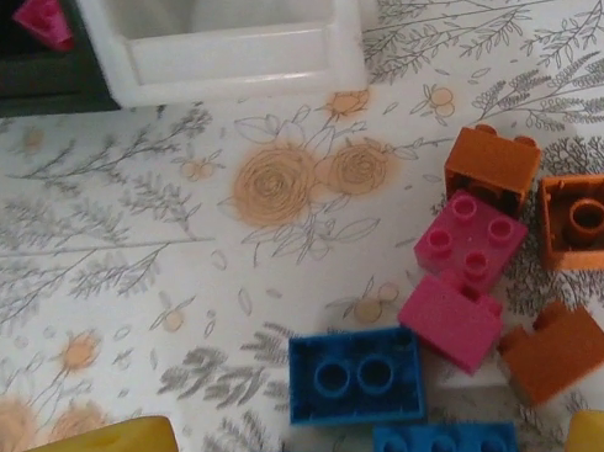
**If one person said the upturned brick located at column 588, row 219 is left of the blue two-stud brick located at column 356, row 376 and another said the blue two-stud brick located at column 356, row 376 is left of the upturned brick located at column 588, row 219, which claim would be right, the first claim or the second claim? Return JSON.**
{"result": "the second claim"}

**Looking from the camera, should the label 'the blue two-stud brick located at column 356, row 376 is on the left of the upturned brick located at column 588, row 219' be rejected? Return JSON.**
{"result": "no"}

